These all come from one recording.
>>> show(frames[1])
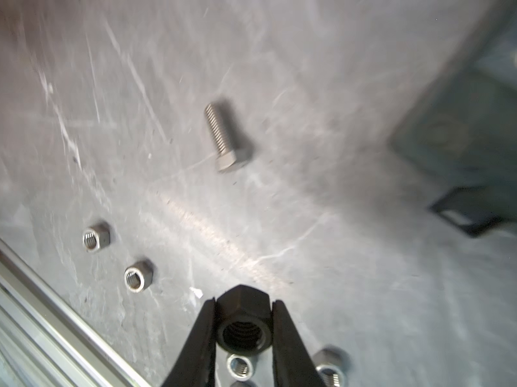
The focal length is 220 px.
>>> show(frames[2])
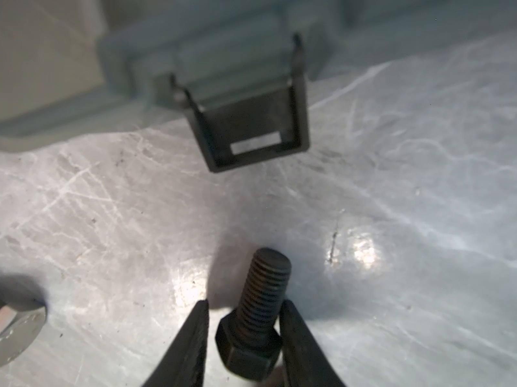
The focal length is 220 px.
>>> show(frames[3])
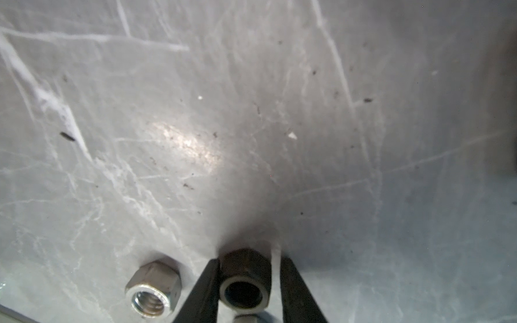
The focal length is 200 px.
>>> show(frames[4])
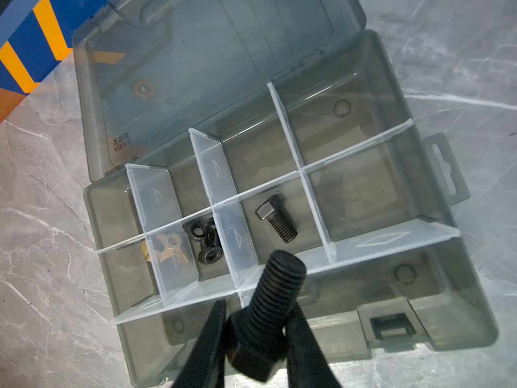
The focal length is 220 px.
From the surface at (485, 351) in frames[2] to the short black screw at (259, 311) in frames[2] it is 10 centimetres.
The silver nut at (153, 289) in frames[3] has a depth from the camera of 9 centimetres.
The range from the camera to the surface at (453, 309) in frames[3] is 10 centimetres.
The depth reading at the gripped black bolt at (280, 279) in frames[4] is 7 centimetres.
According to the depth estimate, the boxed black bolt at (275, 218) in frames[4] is 20 centimetres from the camera.
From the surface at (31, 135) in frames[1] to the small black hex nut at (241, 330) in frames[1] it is 30 centimetres.
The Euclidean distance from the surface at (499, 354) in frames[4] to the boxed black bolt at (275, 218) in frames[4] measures 19 centimetres.
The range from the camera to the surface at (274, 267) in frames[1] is 19 centimetres.
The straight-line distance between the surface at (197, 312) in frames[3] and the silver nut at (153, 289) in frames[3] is 4 centimetres.
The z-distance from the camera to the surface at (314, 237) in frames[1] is 17 centimetres.
